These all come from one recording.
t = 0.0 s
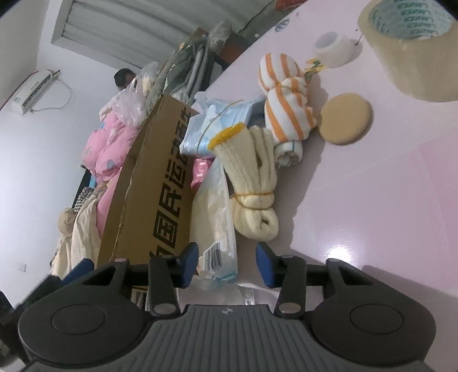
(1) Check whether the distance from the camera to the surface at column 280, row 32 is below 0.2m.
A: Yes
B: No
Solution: B
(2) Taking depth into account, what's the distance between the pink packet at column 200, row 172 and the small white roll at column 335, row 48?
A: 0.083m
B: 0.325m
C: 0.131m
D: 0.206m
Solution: D
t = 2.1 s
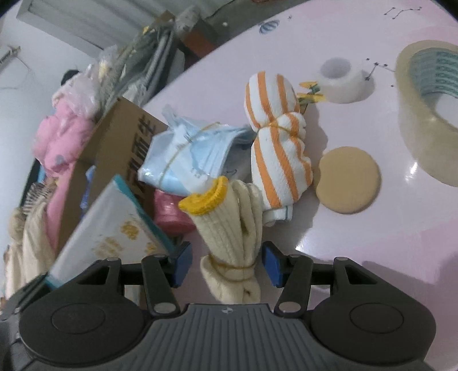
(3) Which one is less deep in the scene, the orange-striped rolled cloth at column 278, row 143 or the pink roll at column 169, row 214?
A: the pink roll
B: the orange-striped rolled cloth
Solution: B
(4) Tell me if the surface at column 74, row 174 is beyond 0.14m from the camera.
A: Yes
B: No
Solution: A
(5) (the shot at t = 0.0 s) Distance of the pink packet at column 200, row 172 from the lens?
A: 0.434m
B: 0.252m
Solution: B
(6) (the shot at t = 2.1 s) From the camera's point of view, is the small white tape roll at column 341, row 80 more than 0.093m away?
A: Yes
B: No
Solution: A
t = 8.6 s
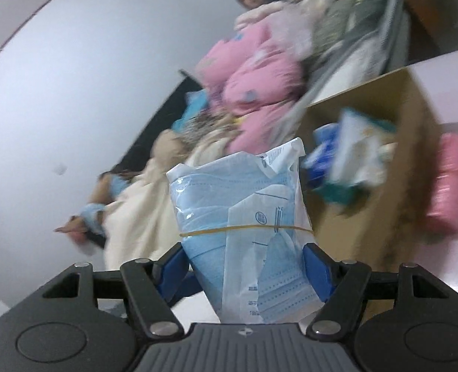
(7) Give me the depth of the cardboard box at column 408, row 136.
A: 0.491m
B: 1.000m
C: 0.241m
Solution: C
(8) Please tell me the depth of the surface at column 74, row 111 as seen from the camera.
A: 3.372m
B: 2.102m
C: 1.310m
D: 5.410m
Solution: B
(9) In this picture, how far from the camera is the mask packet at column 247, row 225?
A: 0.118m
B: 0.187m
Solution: A
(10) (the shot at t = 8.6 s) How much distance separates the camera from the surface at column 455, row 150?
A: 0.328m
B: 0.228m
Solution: B
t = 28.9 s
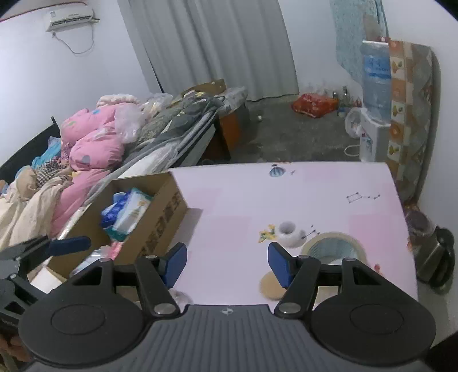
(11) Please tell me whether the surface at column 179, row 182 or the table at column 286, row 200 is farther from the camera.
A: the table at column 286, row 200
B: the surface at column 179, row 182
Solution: B
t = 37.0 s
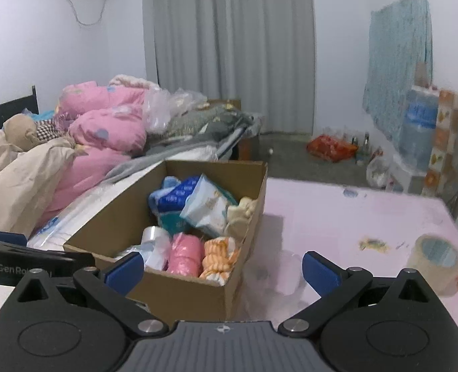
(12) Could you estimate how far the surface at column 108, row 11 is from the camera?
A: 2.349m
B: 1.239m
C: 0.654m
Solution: A
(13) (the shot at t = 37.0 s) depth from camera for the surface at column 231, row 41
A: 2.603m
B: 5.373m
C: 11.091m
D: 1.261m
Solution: A
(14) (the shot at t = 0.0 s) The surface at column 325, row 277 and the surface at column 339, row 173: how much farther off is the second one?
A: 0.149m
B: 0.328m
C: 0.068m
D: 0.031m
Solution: C
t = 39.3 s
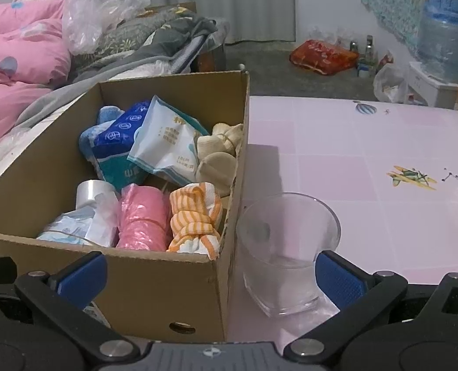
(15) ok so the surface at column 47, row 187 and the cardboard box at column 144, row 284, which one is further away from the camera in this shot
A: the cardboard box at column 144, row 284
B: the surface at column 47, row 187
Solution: B
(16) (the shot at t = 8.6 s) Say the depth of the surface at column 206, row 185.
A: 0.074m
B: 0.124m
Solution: B
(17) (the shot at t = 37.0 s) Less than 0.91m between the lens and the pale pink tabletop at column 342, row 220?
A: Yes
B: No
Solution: A
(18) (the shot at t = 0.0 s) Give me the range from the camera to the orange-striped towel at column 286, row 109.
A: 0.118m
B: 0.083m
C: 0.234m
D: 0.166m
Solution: D
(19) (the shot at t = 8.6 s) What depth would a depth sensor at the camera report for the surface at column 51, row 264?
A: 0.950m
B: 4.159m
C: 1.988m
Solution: C
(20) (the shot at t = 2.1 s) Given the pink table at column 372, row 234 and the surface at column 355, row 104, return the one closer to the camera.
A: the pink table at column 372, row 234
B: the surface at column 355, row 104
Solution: A
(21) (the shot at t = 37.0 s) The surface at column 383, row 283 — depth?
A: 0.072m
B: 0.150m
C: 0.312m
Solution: A
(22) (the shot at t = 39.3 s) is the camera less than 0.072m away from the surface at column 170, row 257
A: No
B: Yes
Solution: A
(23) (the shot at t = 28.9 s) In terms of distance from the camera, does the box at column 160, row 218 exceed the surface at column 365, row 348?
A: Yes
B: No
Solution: A
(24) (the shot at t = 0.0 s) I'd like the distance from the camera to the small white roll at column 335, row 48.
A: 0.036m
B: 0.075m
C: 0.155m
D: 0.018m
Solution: C
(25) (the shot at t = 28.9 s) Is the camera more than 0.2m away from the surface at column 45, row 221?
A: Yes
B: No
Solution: A
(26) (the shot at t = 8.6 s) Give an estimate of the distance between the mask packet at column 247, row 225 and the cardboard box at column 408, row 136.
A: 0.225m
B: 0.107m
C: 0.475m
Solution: A
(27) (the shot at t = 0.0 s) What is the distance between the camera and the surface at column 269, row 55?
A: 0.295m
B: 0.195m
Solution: B
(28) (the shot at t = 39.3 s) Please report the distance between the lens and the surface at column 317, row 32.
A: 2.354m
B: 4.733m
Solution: A
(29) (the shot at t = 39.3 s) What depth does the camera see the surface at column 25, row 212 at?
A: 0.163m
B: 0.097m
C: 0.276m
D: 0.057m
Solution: C
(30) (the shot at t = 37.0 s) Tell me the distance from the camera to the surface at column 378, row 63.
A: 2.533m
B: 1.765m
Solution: B
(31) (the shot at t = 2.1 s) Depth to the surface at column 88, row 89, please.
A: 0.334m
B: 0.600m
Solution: B
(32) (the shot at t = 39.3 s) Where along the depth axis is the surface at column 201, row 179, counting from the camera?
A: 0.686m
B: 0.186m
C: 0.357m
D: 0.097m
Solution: C
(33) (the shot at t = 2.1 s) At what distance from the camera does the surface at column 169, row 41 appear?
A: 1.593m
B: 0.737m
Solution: B
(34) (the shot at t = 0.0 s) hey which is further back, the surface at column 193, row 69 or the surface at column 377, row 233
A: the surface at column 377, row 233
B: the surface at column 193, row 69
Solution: B
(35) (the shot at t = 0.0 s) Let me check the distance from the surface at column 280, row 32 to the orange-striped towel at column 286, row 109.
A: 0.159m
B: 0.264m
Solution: B
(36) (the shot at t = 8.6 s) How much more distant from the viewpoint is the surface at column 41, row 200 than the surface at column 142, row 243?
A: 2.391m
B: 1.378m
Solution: B
